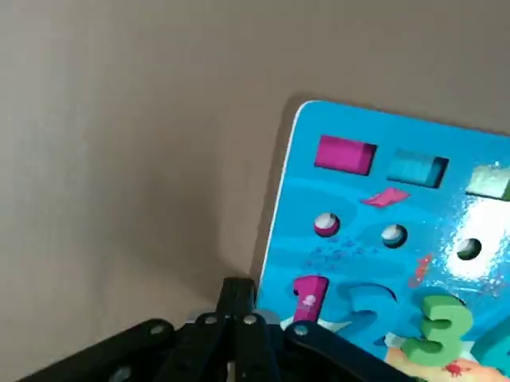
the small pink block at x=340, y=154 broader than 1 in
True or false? False
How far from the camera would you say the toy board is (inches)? 5.8
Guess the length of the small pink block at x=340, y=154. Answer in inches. 1.0
